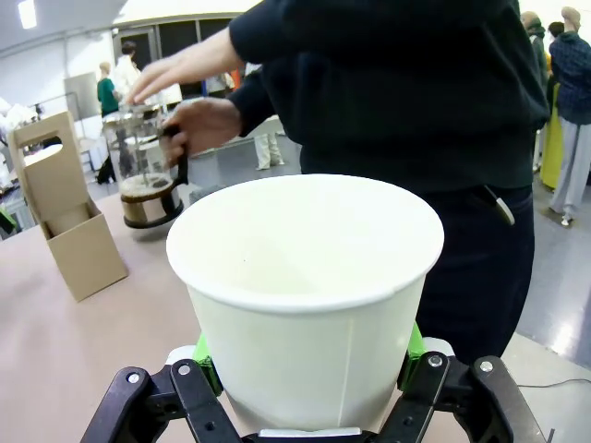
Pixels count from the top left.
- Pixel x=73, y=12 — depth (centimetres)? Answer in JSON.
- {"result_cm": 346.9}
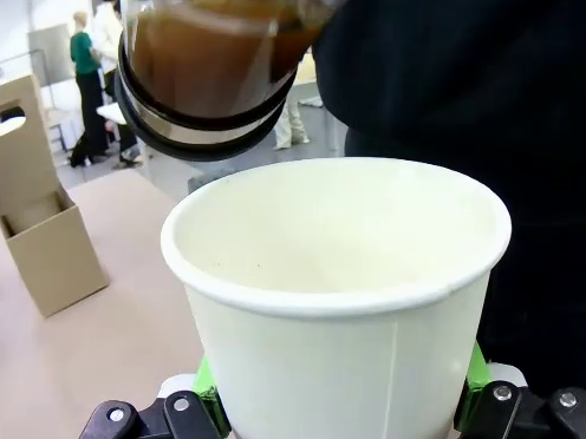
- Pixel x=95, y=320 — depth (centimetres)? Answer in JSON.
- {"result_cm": 36.3}
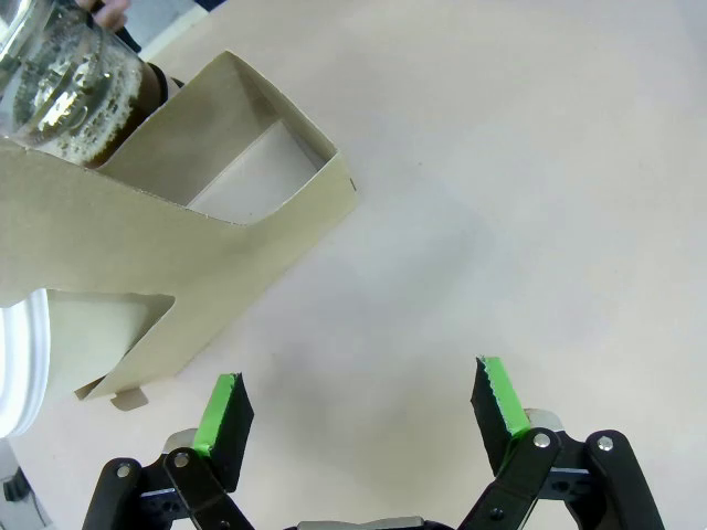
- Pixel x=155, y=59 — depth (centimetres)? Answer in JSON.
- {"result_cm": 28.1}
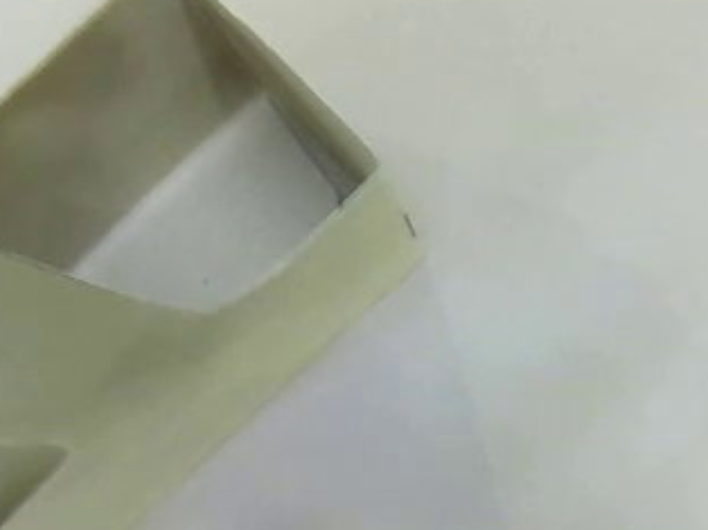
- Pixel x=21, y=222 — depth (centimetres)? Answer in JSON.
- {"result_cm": 23.4}
